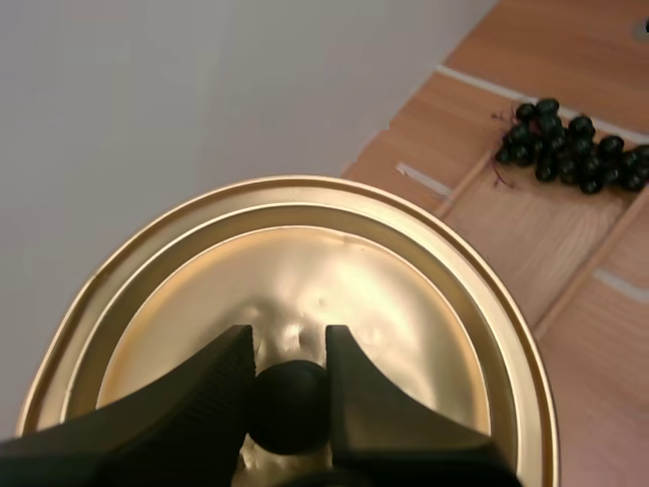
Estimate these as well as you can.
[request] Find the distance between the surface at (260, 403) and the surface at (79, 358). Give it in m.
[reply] about 0.067 meters
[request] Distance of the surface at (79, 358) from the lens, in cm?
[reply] about 13.3 centimeters
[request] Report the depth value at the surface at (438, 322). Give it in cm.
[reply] about 14.3 centimeters
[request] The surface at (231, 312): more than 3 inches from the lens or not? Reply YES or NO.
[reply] YES
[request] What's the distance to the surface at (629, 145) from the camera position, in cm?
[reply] about 47.8 centimeters
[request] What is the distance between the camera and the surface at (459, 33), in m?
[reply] about 0.512 meters
